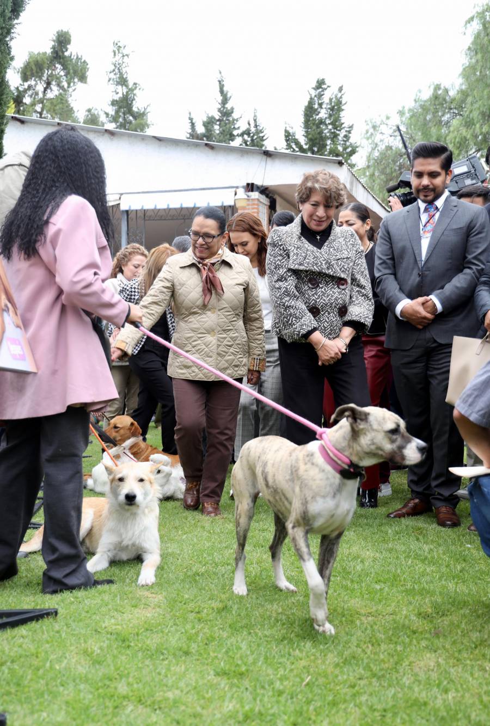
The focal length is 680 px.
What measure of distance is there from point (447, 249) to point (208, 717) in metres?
4.00

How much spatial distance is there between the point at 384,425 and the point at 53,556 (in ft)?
6.11

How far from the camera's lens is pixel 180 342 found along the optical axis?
5.83 m

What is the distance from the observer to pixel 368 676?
272 cm

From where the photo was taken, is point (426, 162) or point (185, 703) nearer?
point (185, 703)

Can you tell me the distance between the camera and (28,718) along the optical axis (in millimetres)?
2312

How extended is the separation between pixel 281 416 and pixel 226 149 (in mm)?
11017

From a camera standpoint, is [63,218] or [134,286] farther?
[134,286]

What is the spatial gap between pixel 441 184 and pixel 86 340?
331cm

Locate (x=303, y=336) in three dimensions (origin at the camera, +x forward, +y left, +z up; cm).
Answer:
(515, -44, 20)

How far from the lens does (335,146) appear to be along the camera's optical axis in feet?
195

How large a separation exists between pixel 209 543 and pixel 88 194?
8.16ft

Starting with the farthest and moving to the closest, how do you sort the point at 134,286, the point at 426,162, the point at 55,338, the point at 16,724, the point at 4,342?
1. the point at 134,286
2. the point at 426,162
3. the point at 55,338
4. the point at 4,342
5. the point at 16,724

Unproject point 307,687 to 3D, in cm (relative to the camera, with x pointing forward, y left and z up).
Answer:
(263, -24, -124)

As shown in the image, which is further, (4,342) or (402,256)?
(402,256)

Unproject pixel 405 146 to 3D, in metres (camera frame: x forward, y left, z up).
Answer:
(9.23, -2.16, 2.92)

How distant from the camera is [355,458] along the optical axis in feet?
10.3

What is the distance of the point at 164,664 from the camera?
9.14 feet

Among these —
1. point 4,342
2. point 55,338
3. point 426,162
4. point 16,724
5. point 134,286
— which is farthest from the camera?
point 134,286

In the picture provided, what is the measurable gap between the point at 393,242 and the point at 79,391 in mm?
3214

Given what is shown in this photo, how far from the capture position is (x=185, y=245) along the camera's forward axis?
27.9ft

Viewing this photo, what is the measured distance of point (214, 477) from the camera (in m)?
5.79

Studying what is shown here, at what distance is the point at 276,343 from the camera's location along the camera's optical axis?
6590 mm
